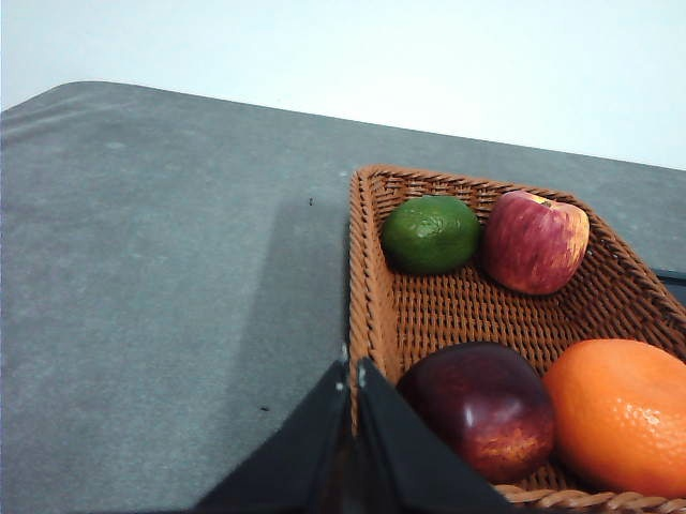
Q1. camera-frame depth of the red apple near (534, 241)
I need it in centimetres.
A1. roughly 33.1 centimeters

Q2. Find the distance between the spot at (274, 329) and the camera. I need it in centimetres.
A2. roughly 31.0 centimeters

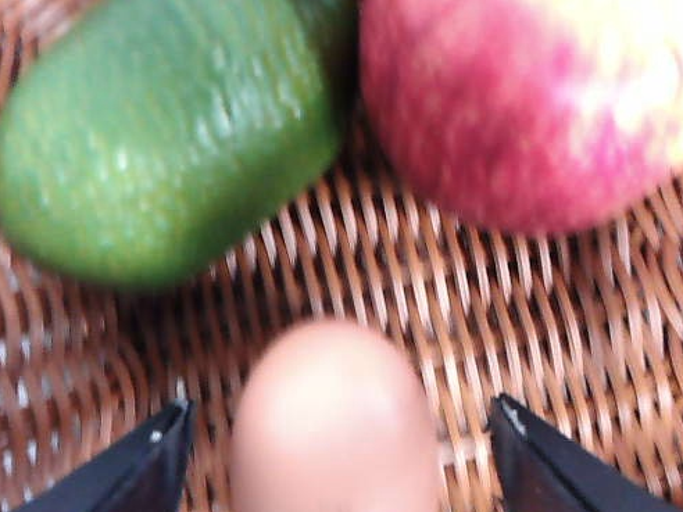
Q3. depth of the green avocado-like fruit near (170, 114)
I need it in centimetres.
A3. roughly 10.8 centimeters

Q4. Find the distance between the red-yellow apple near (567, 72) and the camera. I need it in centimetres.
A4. roughly 9.1 centimeters

